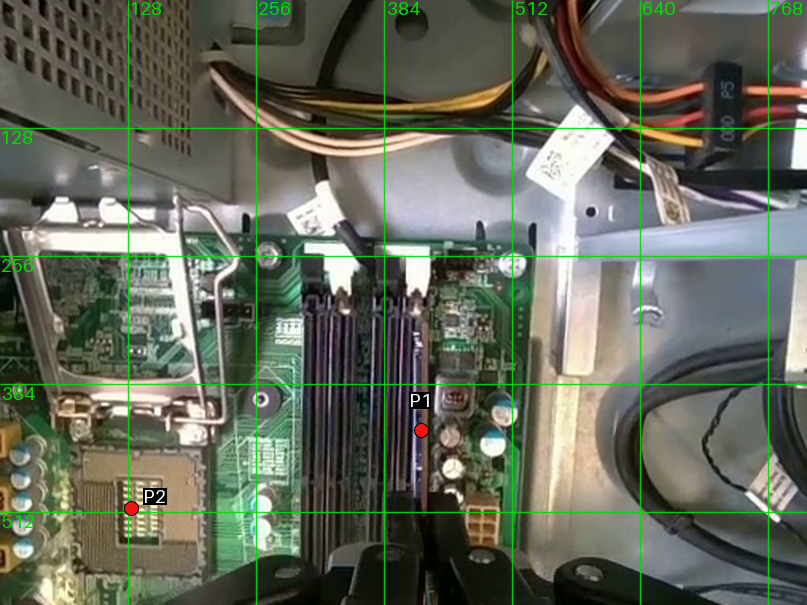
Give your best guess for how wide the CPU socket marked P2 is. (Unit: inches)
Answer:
Approximately 1.5in.
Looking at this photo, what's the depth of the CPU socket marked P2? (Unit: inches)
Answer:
Approximately 7.7in.
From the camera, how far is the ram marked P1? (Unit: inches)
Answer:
Approximately 7.1in.
